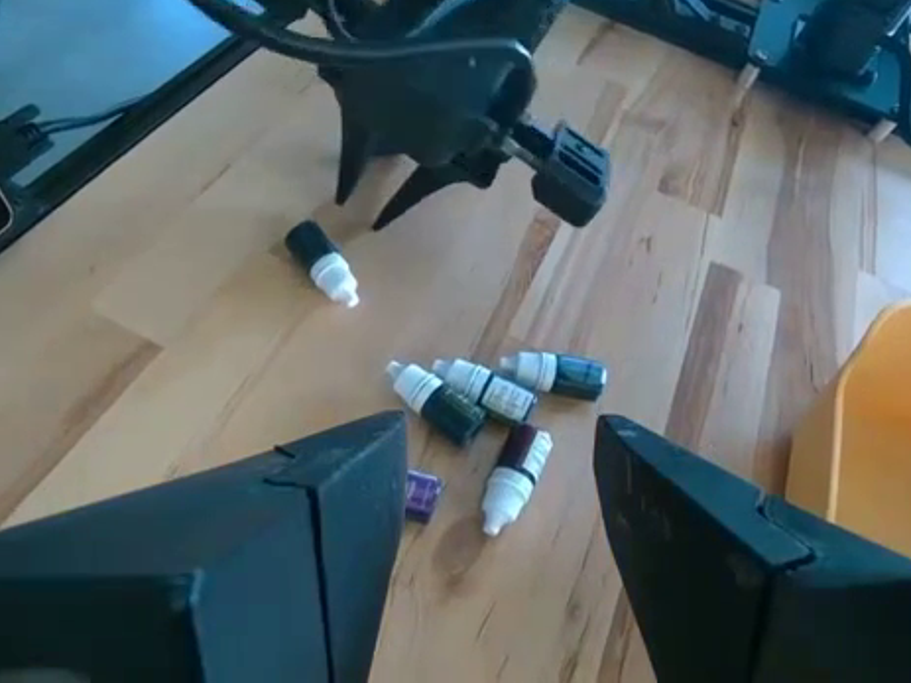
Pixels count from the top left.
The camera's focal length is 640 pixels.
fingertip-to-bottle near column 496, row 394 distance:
17 centimeters
